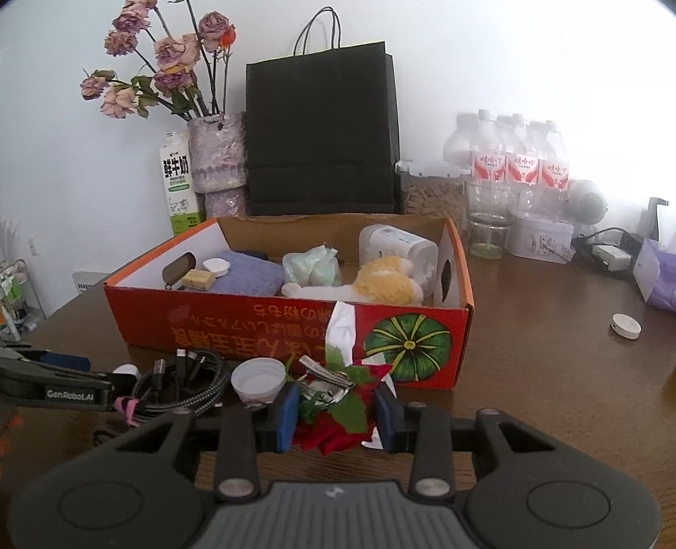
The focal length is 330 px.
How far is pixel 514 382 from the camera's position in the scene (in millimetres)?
226

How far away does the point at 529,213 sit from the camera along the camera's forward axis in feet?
1.539

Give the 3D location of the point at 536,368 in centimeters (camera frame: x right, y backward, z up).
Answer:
(16.8, -23.8, -7.5)

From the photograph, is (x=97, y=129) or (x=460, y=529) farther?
(x=97, y=129)

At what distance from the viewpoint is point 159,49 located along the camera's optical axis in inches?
15.38

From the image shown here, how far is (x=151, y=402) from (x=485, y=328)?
29.7 centimetres

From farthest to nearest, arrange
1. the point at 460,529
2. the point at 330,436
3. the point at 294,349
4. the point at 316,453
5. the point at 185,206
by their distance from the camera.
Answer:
the point at 185,206 > the point at 294,349 > the point at 316,453 > the point at 330,436 > the point at 460,529

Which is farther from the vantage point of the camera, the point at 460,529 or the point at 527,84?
the point at 527,84

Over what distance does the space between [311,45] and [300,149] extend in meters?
0.240

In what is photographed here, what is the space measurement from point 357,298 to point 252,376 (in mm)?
99

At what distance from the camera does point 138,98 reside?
19.32 inches

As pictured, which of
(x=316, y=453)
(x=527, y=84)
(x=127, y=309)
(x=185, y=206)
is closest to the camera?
(x=316, y=453)

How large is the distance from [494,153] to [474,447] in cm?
54.2

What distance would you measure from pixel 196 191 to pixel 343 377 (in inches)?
22.56

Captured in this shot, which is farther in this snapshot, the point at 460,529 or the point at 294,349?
the point at 294,349

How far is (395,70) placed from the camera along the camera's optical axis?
52.2 centimetres

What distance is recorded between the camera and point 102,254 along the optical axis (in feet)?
3.067

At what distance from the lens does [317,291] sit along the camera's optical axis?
0.276 meters

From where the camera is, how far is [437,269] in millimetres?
348

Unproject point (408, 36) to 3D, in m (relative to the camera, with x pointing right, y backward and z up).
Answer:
(0.126, -0.486, 0.440)

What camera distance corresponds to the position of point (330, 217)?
429 millimetres

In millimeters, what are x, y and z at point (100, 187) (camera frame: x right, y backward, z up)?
(-734, -824, 294)

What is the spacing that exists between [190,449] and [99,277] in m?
1.230
